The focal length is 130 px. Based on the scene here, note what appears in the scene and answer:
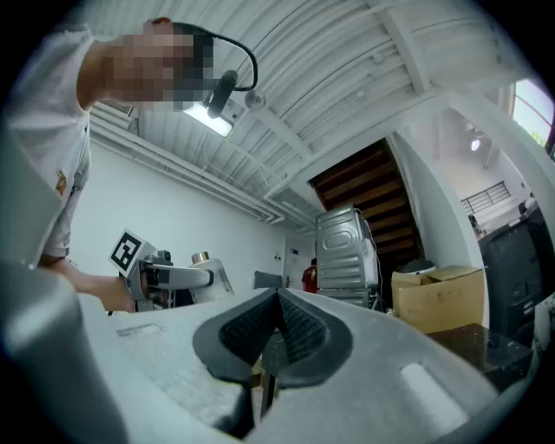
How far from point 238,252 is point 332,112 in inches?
102.38

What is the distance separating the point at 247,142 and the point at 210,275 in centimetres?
199.1

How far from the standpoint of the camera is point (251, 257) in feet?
8.18

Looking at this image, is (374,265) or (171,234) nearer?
(374,265)

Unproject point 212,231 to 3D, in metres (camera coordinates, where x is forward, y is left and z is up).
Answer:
(2.146, 1.172, -0.190)

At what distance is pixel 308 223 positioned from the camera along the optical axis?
115.15 inches

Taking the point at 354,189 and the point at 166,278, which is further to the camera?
the point at 354,189

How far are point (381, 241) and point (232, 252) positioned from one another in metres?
2.69

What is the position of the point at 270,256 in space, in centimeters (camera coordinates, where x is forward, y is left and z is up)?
(279.7, 19.2, -76.7)

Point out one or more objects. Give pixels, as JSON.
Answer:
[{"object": "cardboard box", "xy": [437, 295]}]

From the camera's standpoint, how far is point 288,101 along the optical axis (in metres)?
1.19

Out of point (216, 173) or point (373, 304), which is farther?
point (216, 173)

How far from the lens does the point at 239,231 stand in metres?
2.52

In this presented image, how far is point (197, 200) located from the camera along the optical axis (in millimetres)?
2127

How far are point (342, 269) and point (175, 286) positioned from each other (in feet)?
4.10

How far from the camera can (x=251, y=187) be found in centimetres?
255.1

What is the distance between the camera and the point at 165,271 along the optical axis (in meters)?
0.14

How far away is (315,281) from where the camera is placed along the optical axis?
2553mm
